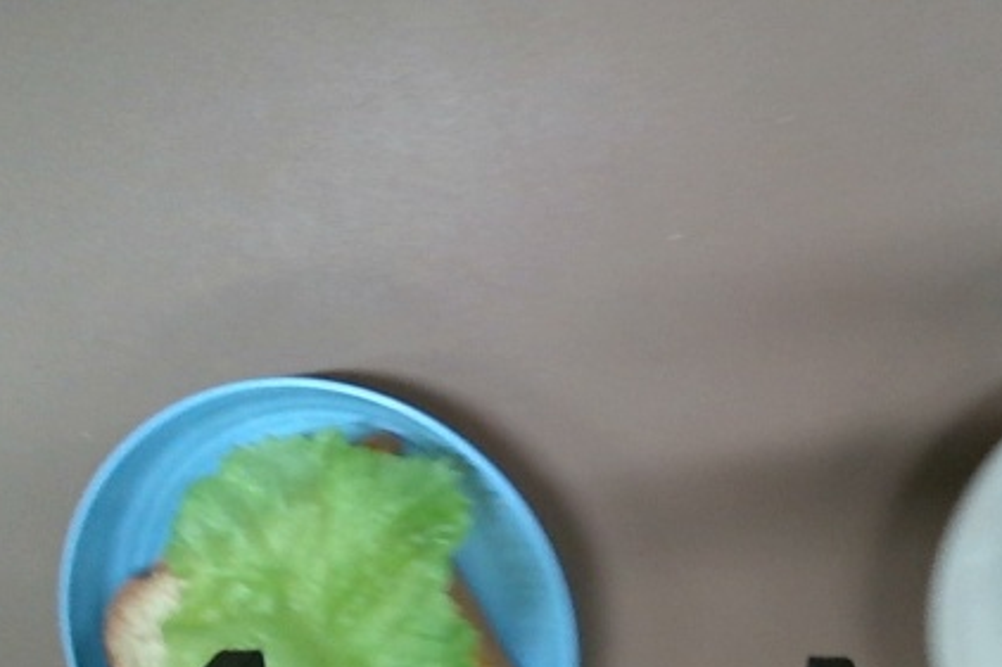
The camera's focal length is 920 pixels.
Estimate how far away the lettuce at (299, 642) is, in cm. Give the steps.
True size ≈ 11.5 cm
Edge pixels: (166, 648), (474, 636)
Size in the image = √((474 - 166)² + (648 - 636)²) = 308 px
Depth = focal length × true size / size in the image = 920 × 11.5 / 308 = 34.4 cm
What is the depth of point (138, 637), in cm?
35.1
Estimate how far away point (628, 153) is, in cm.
32.2
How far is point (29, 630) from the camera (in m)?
0.38
